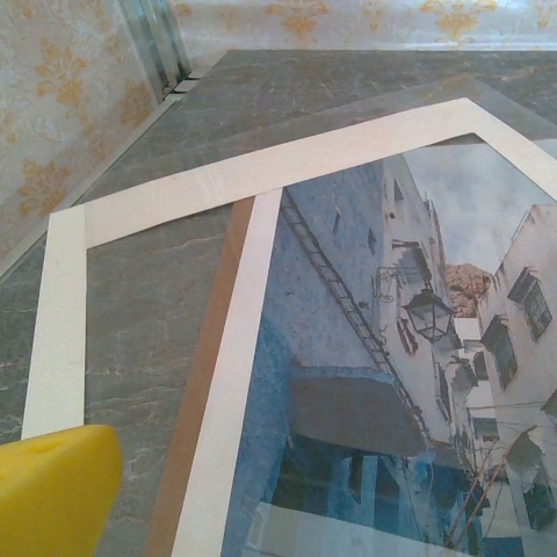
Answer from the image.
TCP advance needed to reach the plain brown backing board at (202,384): 0.086 meters
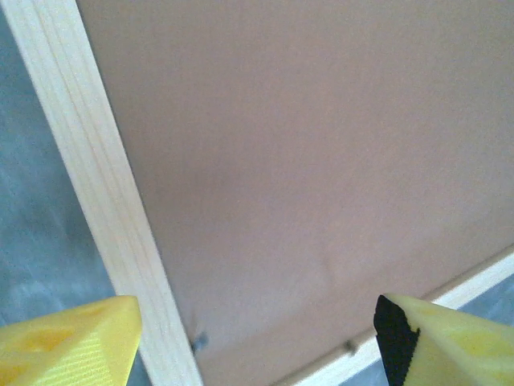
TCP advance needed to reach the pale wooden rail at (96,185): 0.036 meters
